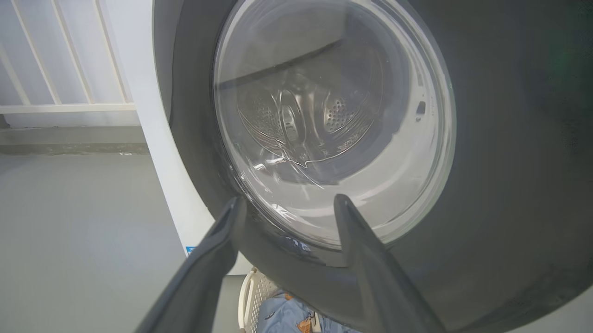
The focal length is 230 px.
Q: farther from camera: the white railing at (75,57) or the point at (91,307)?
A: white railing at (75,57)
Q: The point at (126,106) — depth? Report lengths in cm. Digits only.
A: 108
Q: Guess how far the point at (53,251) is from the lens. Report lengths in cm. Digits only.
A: 64
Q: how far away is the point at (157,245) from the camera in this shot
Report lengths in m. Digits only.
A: 0.68
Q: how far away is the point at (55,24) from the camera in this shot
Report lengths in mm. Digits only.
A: 881
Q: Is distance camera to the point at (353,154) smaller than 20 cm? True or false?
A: False
